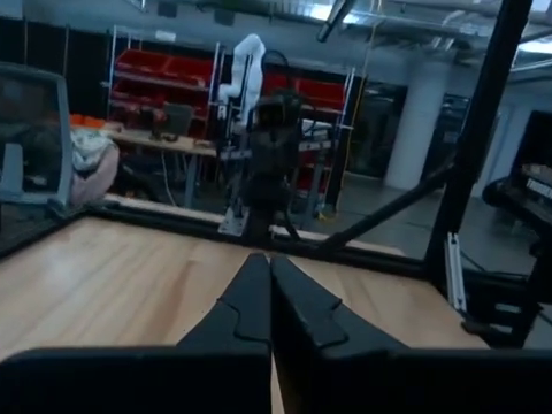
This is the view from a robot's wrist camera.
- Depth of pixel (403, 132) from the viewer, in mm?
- 5097 millimetres.
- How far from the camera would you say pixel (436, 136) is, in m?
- 5.069 metres.
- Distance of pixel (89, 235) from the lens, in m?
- 0.663 metres.
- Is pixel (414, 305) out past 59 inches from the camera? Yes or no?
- No.
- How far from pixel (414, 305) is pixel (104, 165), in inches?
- 69.8 inches.
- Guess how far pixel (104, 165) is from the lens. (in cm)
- 193.1 centimetres.
